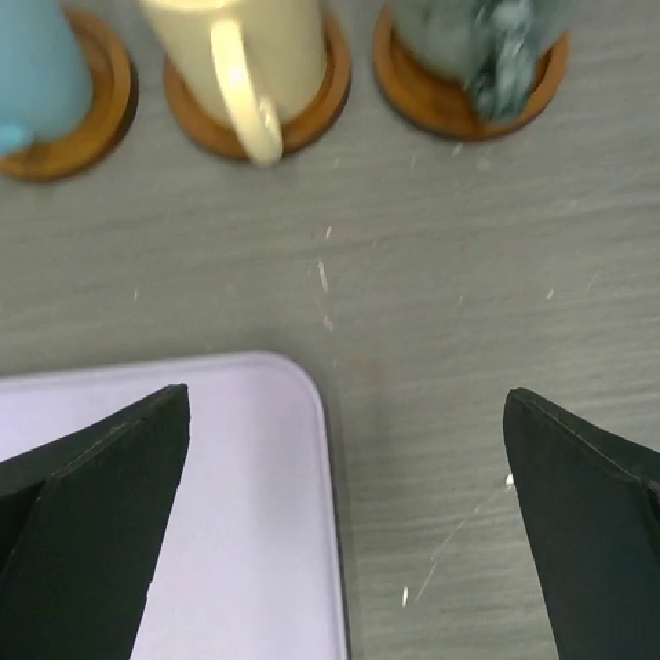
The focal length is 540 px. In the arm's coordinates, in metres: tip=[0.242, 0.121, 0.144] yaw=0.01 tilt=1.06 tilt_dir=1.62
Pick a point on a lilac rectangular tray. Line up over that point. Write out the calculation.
Lilac rectangular tray: pixel (236, 481)
Going straight down, the gripper lands at: (370, 418)
Gap right in the image ≈ -0.069 m
Gap up in the image ≈ -0.032 m
Image right, in the arm's axes = (cos(yaw), sin(yaw)) = (cos(0.01), sin(0.01)) = (1.000, 0.010)
Image up, in the arm's axes = (-sin(yaw), cos(yaw)) = (-0.010, 1.000)
Move = gap right * image right + gap up * image up = -0.069 * (1.000, 0.010) + (-0.032) * (-0.010, 1.000) = (-0.069, -0.033) m
Goal = tip + move = (0.242, 0.121) + (-0.069, -0.033) = (0.173, 0.088) m
Length of the move = sqrt((-0.069)^2 + (-0.033)^2) = 0.076 m
Lined up already (within 0.02 m)? 0.076 >= 0.02, so no
